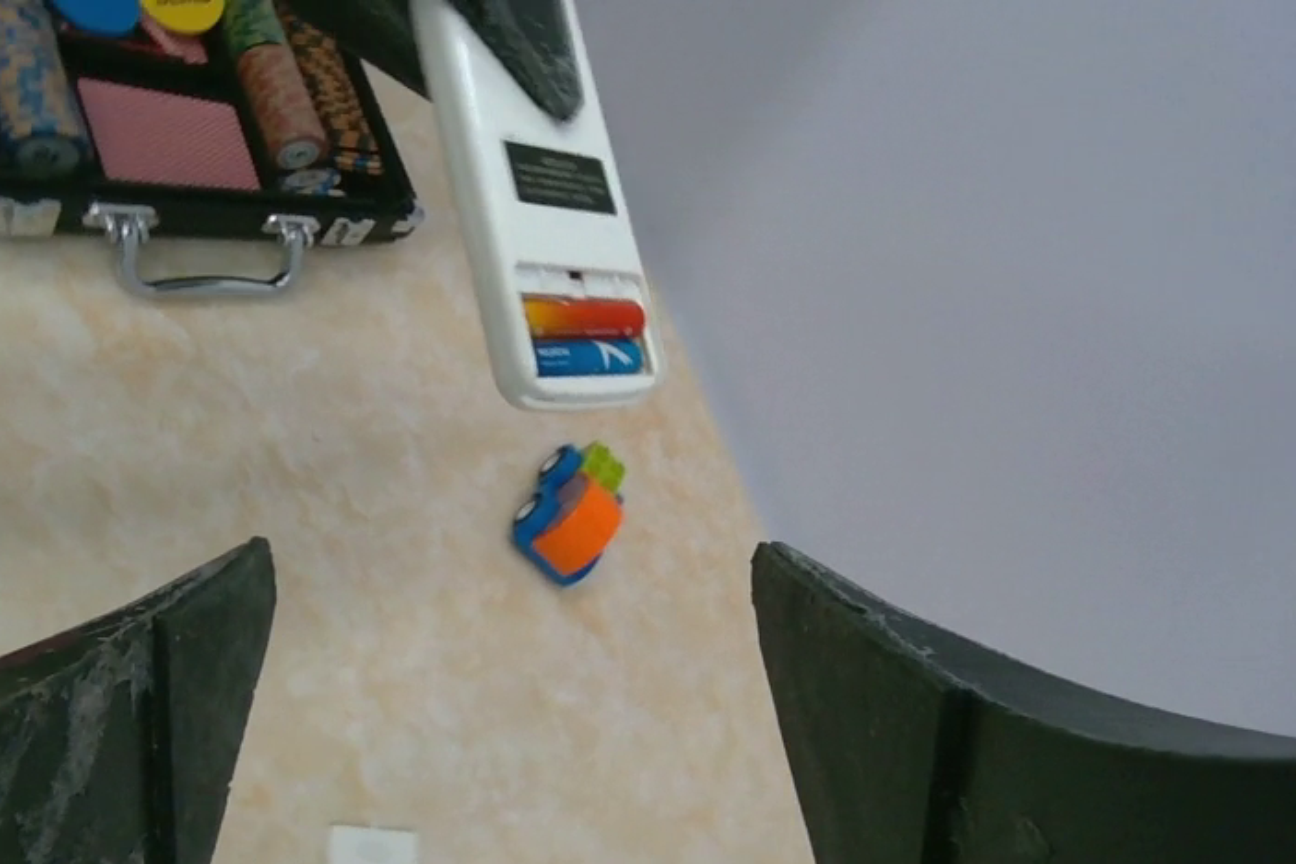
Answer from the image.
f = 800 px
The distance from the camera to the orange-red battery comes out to 20.1 centimetres.
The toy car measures 5.7 centimetres across.
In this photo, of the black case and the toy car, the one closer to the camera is the black case.
